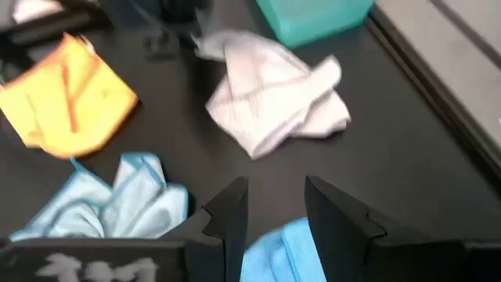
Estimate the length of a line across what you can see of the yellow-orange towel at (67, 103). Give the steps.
Real size ~ 19.0 cm
Edges: (23, 142), (109, 68)
Size in the image = sqrt((109 - 23)**2 + (142 - 68)**2) = 113 px
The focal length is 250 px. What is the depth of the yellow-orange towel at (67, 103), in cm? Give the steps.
Distance from the camera = focal length * real size / size in the image = 250 * 19.0 / 113 = 42.0 cm
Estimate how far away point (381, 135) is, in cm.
38.7
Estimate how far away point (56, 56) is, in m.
0.480
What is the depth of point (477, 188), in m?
0.344
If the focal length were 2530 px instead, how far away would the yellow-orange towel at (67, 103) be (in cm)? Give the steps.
Distance from the camera = focal length * real size / size in the image = 2530 * 19.0 / 113 = 425.4 cm
